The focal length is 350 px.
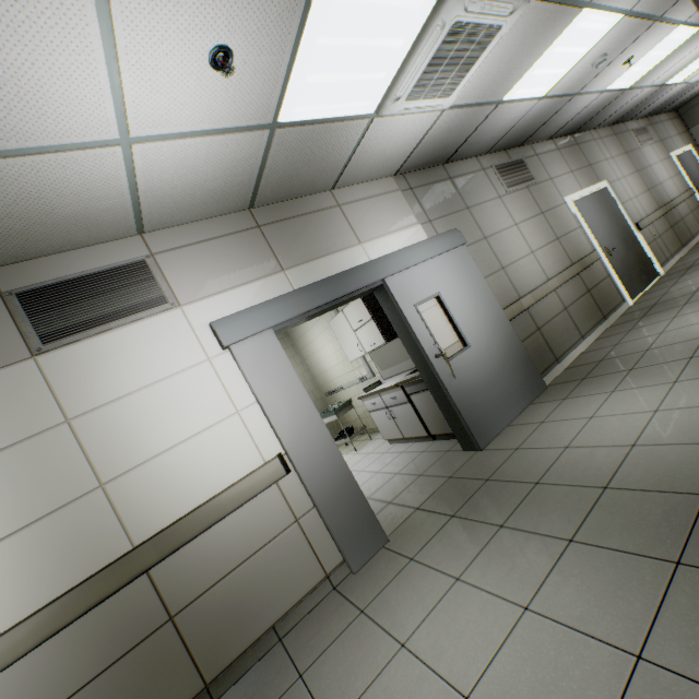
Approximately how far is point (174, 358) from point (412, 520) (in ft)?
8.12

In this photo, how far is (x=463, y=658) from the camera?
66.6 inches

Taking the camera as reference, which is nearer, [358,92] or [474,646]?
[474,646]

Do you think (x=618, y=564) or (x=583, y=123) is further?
(x=583, y=123)

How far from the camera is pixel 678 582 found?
1.50m

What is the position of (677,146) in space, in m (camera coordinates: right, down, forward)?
(8.98, -5.54, 9.56)

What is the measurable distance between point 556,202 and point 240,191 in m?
5.47

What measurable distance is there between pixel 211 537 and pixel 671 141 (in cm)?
1382

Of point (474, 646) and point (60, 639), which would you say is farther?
point (60, 639)

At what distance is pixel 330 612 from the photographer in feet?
8.35

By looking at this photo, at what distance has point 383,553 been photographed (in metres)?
2.90

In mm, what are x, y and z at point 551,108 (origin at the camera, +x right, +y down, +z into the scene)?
(2912, -3480, 5051)

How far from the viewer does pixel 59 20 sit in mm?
1410

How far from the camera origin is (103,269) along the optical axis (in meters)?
2.72

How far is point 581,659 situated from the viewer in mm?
1424

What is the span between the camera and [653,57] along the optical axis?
5.29 m

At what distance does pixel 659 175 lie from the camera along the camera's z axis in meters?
8.38

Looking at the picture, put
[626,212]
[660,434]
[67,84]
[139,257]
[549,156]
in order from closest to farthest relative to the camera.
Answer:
[67,84], [660,434], [139,257], [549,156], [626,212]

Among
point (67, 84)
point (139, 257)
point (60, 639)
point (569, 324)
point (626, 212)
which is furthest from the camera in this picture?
point (626, 212)

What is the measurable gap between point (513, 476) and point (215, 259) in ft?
10.5

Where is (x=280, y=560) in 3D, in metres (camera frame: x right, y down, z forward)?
(-0.54, 1.63, 2.70)

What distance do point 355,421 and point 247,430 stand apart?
507 cm

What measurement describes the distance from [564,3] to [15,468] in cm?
550
